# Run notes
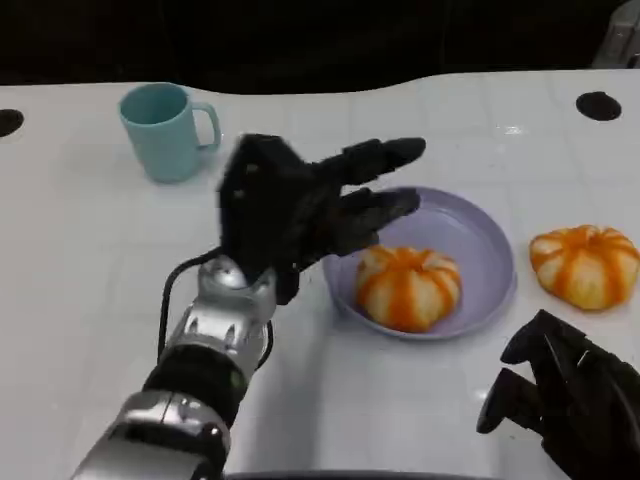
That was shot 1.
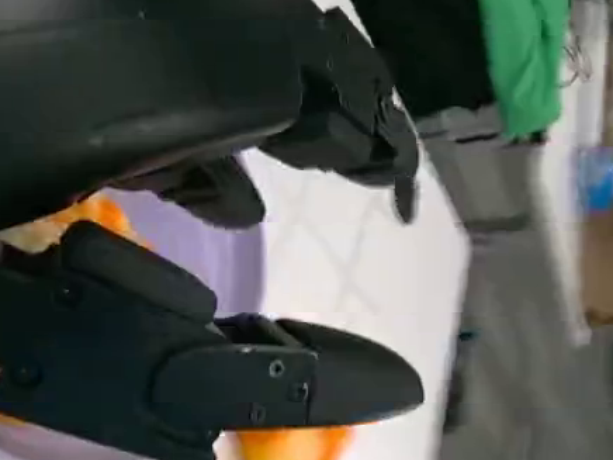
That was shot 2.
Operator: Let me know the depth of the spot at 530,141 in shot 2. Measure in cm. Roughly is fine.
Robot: 78 cm
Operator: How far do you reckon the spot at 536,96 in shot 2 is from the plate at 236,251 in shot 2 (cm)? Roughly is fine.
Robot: 54 cm
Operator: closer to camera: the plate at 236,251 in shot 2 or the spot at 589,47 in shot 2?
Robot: the plate at 236,251 in shot 2
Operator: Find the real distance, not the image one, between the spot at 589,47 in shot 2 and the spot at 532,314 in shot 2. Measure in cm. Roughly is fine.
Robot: 247 cm
